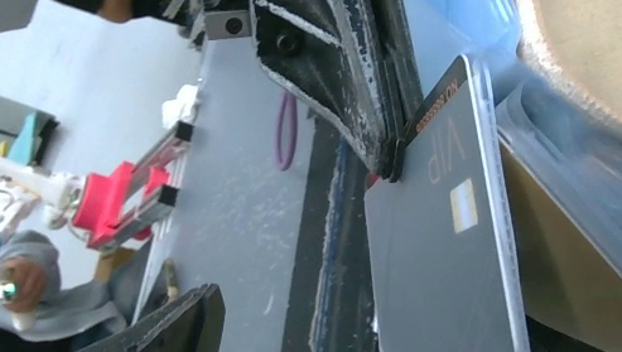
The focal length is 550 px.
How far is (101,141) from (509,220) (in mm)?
3153

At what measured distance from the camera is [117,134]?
3060 mm

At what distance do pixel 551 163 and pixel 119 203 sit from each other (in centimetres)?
107.2

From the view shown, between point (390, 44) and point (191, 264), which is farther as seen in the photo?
point (191, 264)

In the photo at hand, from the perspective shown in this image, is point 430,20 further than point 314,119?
No

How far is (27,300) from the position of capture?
1.053 metres

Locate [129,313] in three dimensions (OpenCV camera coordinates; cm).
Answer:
(-35.9, 27.2, 110.1)

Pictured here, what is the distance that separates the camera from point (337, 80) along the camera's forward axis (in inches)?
6.33

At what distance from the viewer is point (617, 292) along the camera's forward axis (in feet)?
0.298

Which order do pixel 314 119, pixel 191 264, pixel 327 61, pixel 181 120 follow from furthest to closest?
1. pixel 181 120
2. pixel 191 264
3. pixel 314 119
4. pixel 327 61

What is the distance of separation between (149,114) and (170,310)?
316.2 centimetres

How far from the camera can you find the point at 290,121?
0.554m

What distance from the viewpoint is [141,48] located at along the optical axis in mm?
3219

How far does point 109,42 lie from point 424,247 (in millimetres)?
3370

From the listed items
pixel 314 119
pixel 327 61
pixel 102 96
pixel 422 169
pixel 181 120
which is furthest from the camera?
pixel 102 96

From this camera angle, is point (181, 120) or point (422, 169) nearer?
point (422, 169)

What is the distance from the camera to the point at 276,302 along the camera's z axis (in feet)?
1.492

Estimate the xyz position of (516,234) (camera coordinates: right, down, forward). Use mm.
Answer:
(40, 11, 105)

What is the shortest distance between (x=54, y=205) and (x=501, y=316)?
1.124 meters

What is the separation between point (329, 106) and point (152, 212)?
2.554 ft

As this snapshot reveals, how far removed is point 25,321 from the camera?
1.071 meters

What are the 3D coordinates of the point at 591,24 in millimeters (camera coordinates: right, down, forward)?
(142, -77, 270)

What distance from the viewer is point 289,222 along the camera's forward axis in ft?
1.575
